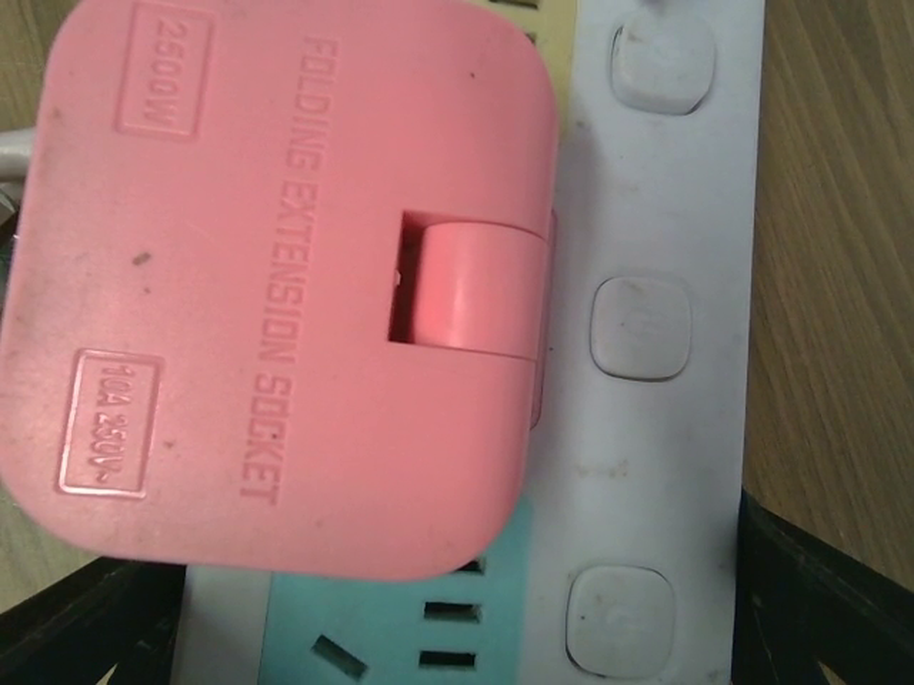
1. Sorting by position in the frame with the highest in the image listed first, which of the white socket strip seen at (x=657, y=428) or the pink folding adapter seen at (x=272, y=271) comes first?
The pink folding adapter
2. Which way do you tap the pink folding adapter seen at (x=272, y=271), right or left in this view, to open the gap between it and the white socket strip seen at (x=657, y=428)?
Left
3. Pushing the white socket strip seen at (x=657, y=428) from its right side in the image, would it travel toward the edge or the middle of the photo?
The middle
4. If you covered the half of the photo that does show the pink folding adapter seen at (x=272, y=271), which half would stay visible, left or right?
Right
